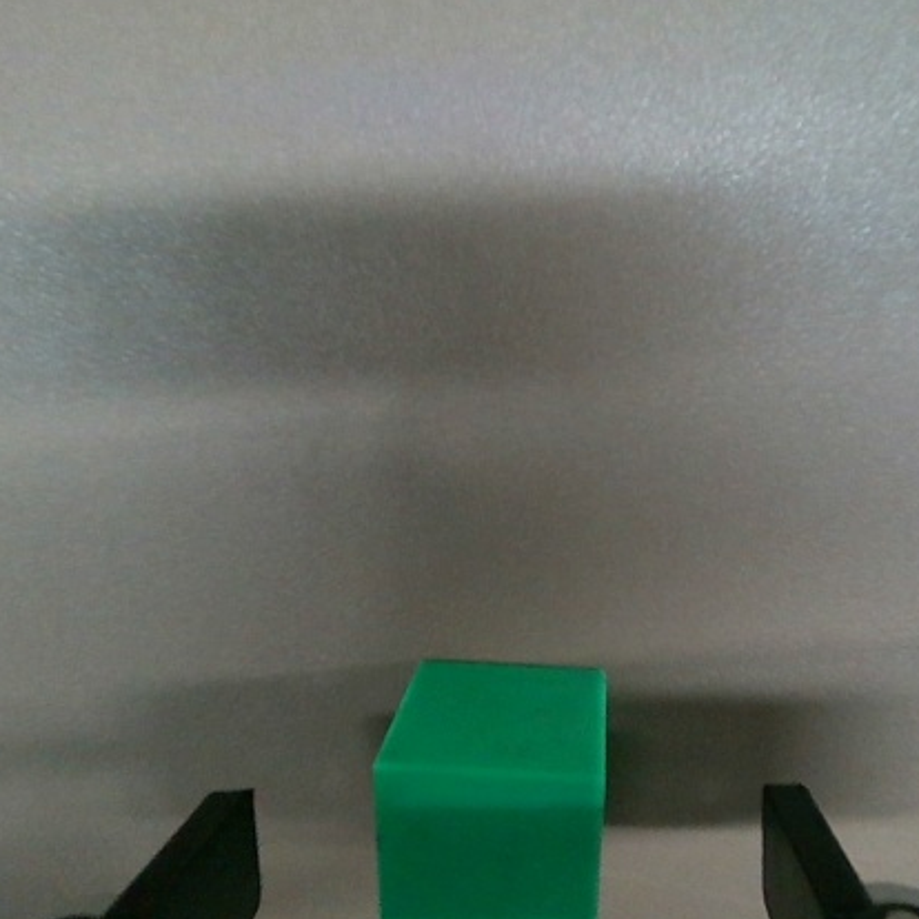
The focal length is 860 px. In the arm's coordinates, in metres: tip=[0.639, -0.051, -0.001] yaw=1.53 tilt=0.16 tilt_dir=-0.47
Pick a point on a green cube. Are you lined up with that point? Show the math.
Green cube: at (496, 753)
Spot straight below the gripper: (510, 802)
Gap right in the image ≈ 0.002 m
Gap up in the image ≈ 0.026 m
Image right, in the arm's axes = (cos(yaw), sin(yaw)) = (cos(1.53), sin(1.53)) = (0.041, 0.999)
Image up, in the arm's axes = (-sin(yaw), cos(yaw)) = (-0.999, 0.041)
Move = gap right × image right + gap up × image up = 0.002 × (0.041, 0.999) + 0.026 × (-0.999, 0.041) = (-0.026, 0.003) m
New position = tip + move = (0.639, -0.051) + (-0.026, 0.003) = (0.613, -0.048) m
Distance to move = √((-0.026)² + 0.003²) = 0.026 m
Lined up (within 0.02 m)? 0.026 ≥ 0.02, so no
